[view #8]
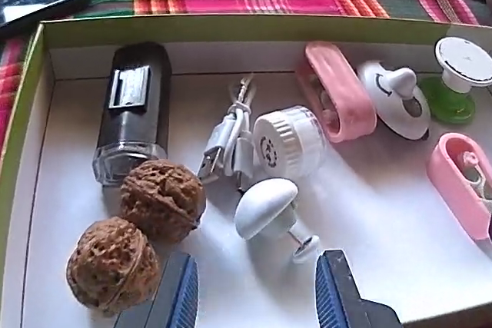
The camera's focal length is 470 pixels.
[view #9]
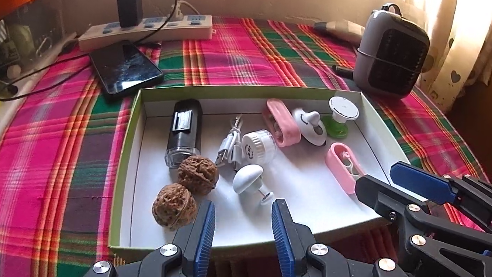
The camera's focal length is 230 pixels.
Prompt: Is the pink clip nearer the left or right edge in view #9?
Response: Right.

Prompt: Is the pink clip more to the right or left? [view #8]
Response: Right.

